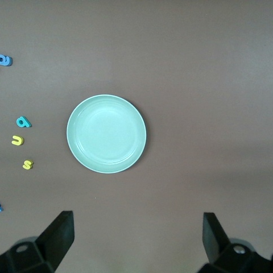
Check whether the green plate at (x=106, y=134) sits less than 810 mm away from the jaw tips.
Yes
